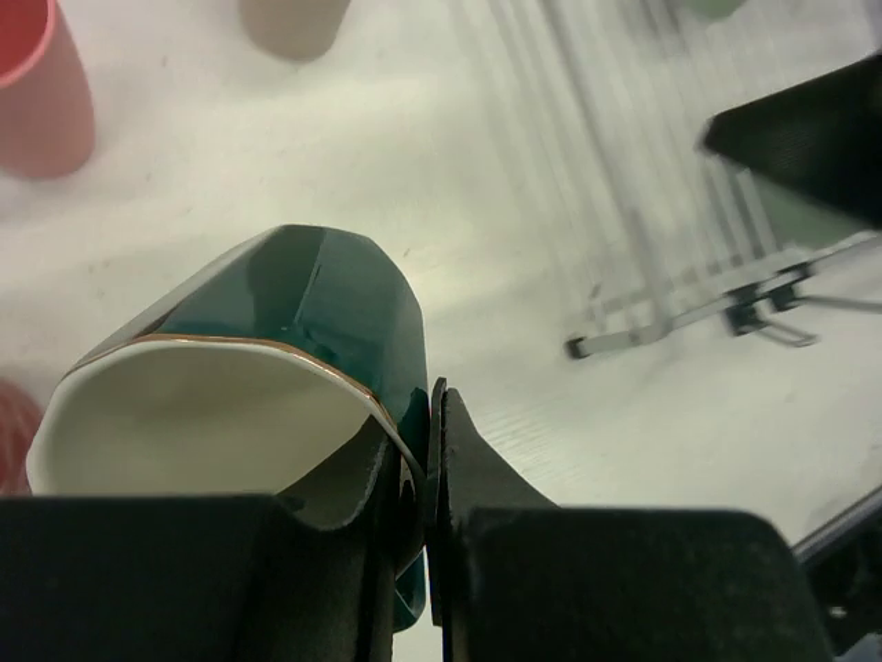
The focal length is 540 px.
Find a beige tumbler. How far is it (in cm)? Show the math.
Location: (295, 28)
Endpoints: (247, 30), (338, 30)
Size in pixels = 338 - 247 = 91 px
Actual size ≈ 5.4 cm
Depth = focal length × actual size / size in pixels = 540 × 5.4 / 91 = 32.0 cm
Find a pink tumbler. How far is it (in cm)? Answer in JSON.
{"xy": [47, 117], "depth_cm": 22.7}
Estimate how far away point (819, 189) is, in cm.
20.4
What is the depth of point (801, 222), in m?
0.39
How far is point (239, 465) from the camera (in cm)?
14.4
